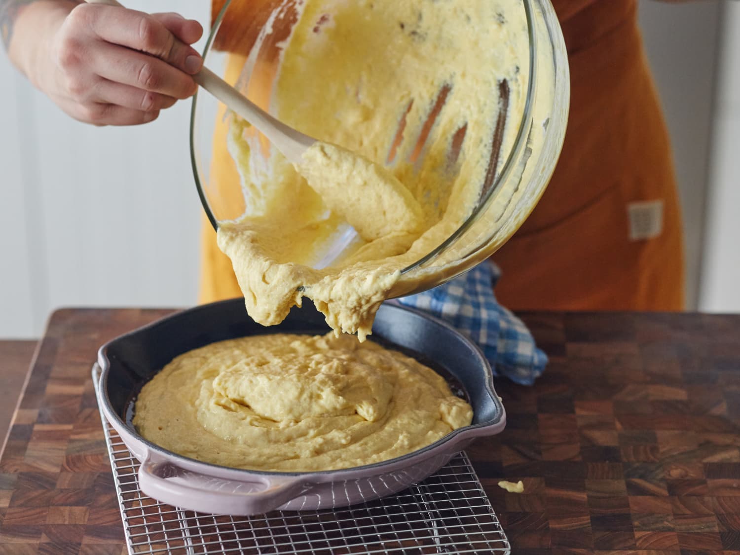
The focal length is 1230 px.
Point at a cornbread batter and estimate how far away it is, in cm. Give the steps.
Position in the image: (296, 405)
Edges: (136, 405), (467, 405)
Size in the image = 467 - 136 = 331 px
Physical size ≈ 22.9 cm
Distance from the camera = focal length × physical size / size in the image = 1230 × 22.9 / 331 = 85.1 cm
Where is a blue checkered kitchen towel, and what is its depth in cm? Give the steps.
Position in the image: (485, 322)
Edges: (440, 285), (541, 373)
Size in the image = √((541 - 440)² + (373 - 285)²) = 134 px
Physical size ≈ 10.6 cm
Distance from the camera = focal length × physical size / size in the image = 1230 × 10.6 / 134 = 97.3 cm
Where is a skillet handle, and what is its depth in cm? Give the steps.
Position in the image: (214, 490)
Edges: (138, 479), (306, 490)
Size in the image = √((306 - 138)² + (490 - 479)²) = 168 px
Physical size ≈ 10.0 cm
Distance from the camera = focal length × physical size / size in the image = 1230 × 10.0 / 168 = 73.2 cm
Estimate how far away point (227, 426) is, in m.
0.830
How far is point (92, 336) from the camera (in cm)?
102.7
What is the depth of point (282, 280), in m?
0.801
